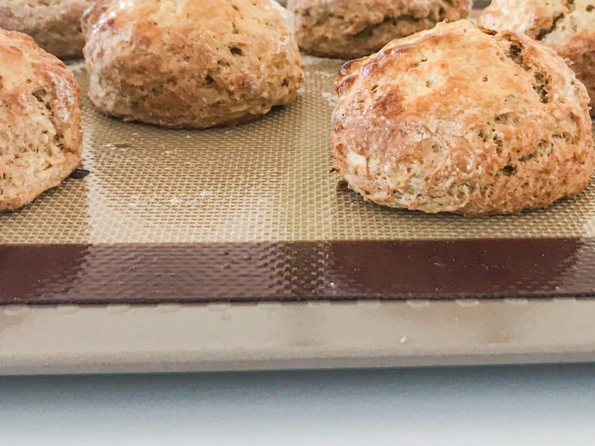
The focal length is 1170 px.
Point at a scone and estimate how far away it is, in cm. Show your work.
Location: (461, 124)
Edge pixels: (333, 119), (589, 128)
Size in pixels = √((589 − 333)² + (128 − 119)²) = 256 px
True size ≈ 7.2 cm
Depth = focal length × true size / size in pixels = 1170 × 7.2 / 256 = 32.9 cm
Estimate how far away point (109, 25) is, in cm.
38.7
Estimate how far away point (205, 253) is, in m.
0.305
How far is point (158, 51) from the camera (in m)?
0.377
